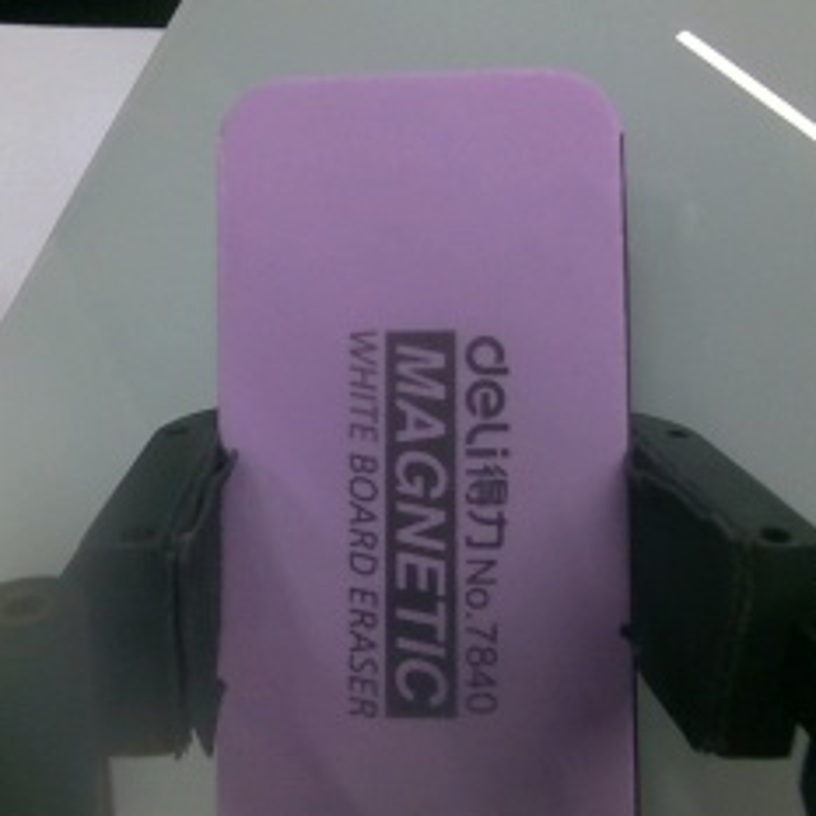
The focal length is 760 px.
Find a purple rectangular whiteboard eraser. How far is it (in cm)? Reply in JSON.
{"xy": [429, 670], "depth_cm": 8.8}
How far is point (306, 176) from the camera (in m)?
0.092
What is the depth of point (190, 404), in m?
0.170
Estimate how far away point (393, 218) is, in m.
0.091
